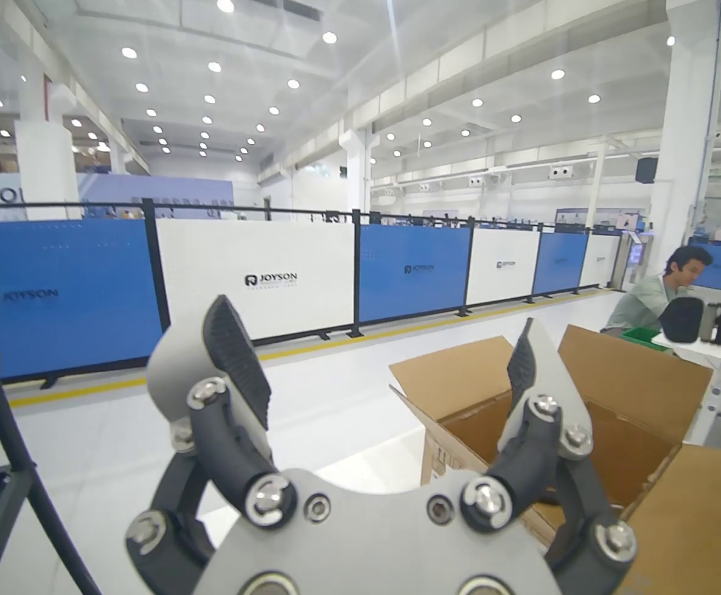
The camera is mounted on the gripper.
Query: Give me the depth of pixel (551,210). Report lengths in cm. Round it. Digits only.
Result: 648
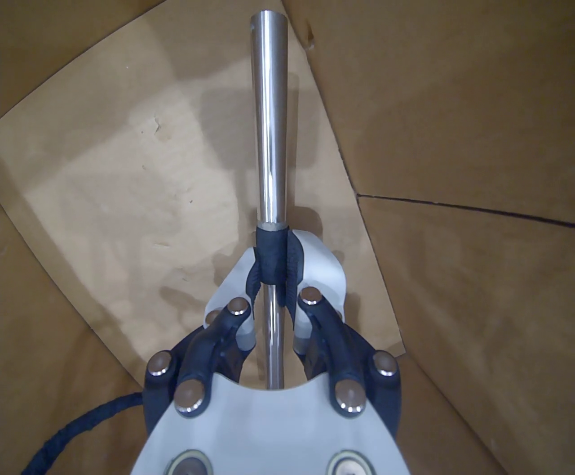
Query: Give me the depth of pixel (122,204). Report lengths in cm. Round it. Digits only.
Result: 15
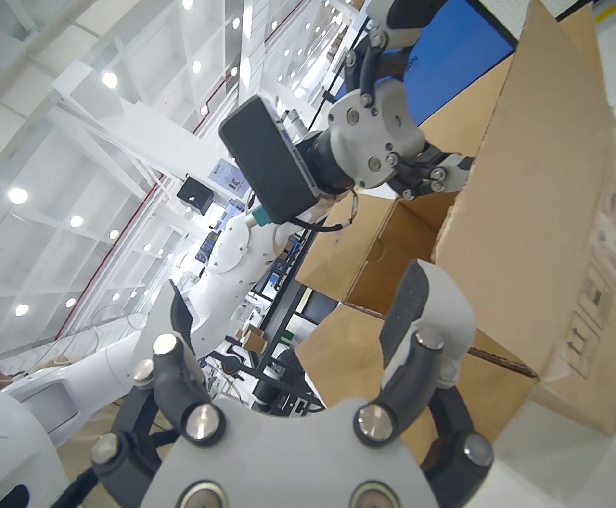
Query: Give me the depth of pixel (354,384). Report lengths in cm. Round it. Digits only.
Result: 25
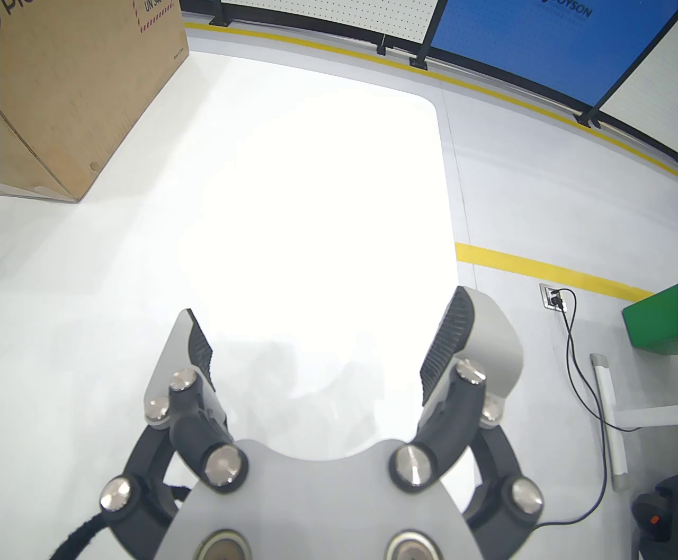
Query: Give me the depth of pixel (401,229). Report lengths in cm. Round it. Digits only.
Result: 27
